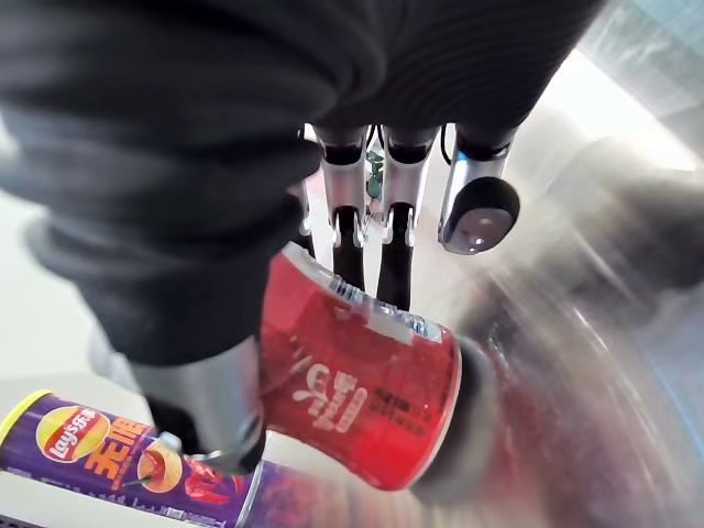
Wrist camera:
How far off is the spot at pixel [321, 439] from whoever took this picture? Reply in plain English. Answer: The spot at pixel [321, 439] sits about 9.7 cm away.
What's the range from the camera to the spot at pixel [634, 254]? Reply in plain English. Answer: It's about 16.2 cm away.
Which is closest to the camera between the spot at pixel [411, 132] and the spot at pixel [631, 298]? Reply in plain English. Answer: The spot at pixel [411, 132] is in front.
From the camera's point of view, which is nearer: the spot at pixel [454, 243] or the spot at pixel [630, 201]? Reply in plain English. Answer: I'd say the spot at pixel [454, 243].
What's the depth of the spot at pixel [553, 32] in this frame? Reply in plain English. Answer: Maybe 6.0 cm.
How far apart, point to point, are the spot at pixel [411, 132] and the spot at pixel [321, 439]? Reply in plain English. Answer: Roughly 10.2 cm.
